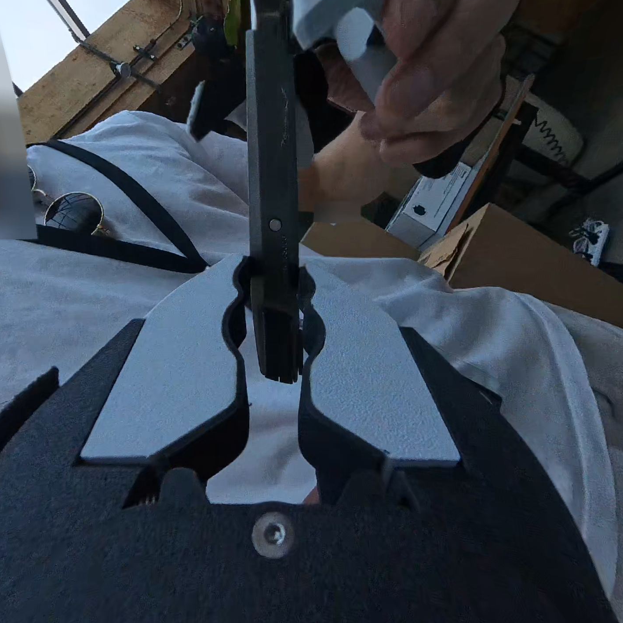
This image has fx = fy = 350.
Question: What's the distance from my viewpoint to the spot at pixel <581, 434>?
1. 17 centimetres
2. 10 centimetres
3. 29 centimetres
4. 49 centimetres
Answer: 3.

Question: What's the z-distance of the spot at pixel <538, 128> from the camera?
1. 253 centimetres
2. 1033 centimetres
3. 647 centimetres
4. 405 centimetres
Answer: 1.

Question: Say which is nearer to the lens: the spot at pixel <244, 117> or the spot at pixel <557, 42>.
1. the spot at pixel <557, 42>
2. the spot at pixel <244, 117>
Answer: 2.

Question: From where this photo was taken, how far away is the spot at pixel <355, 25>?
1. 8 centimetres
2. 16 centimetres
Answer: 2.

